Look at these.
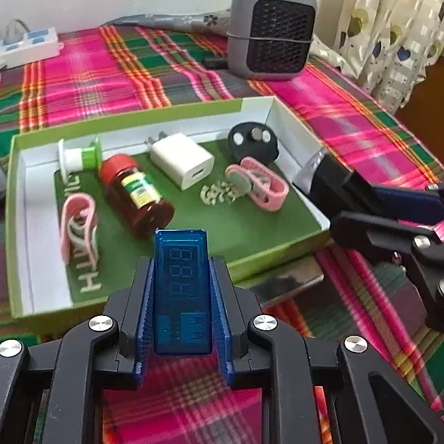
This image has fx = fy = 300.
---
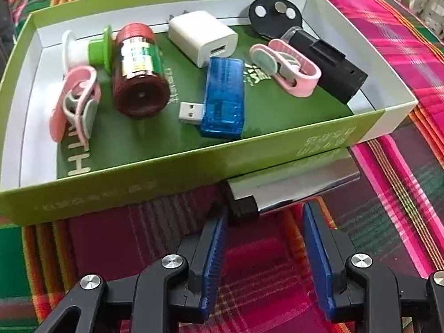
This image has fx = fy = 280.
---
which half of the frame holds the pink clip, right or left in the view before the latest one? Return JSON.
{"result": "left"}

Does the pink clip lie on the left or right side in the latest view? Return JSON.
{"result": "right"}

